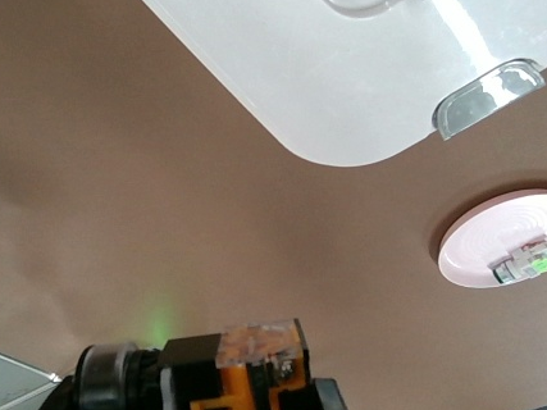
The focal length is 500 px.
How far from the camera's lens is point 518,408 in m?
1.138

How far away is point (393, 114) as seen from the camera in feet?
1.071

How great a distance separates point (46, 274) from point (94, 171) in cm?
20.0

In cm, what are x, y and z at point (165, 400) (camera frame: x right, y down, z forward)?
(-2.9, 5.3, 13.2)

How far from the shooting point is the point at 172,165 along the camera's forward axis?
0.525 metres

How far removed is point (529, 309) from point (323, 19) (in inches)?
28.37

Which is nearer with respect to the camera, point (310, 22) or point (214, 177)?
point (310, 22)

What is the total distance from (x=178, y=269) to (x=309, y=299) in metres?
0.204

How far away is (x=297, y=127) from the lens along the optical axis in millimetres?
326

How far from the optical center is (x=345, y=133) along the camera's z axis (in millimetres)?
333

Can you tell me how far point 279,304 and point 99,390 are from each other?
2.012 feet

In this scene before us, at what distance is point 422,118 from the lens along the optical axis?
33.1 cm

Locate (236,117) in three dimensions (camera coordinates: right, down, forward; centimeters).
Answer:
(-3.7, -8.6, 49.3)

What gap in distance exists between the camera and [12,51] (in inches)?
16.36

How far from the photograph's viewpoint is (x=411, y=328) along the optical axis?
2.721 ft

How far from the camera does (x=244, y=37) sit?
10.96 inches

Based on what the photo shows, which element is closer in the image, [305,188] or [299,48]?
[299,48]

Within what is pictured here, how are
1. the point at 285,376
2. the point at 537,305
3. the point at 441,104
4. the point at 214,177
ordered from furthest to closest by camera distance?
1. the point at 537,305
2. the point at 214,177
3. the point at 441,104
4. the point at 285,376

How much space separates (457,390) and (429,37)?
92.9 centimetres

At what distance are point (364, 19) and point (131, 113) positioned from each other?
271 millimetres

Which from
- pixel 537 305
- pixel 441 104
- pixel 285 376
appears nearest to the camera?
pixel 285 376

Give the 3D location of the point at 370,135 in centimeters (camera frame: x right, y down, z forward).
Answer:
(6.4, -4.6, 33.7)

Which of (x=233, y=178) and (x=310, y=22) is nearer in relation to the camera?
(x=310, y=22)
